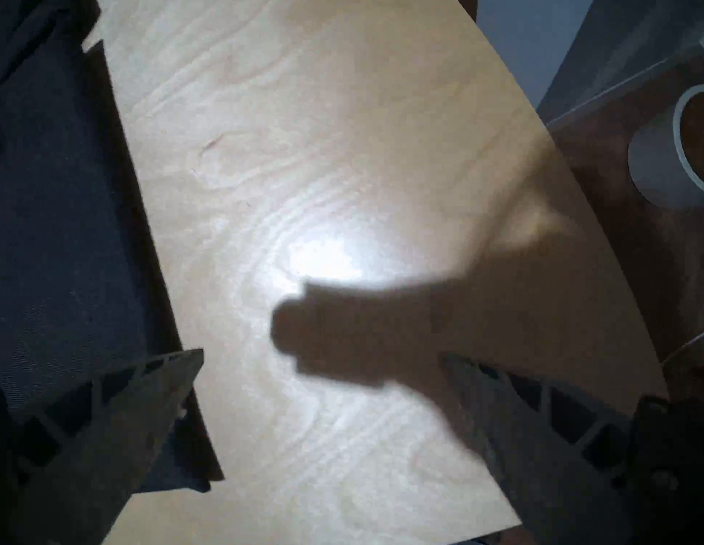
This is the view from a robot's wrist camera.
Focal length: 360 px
I want the one farther from the camera, the spot at (375, 21) or the black pants at (12, 224). Answer in a sentence.
That would be the black pants at (12, 224).

Is the spot at (267, 69) set back farther from the camera than the spot at (576, 147)?
no

Depth reading at the spot at (44, 191)? Roughly is fine. Tell me briefly.
Roughly 162mm.

does the spot at (444, 326) sit closer to the lens than the spot at (121, 213) does
yes

How far off is the spot at (444, 326) from the black pants at (12, 224)? Roughly is fine. Tell me briefly.
Looks like 250mm.

what depth is the spot at (581, 51) at
Roughly is fine. Tell me briefly.
Close to 444mm.

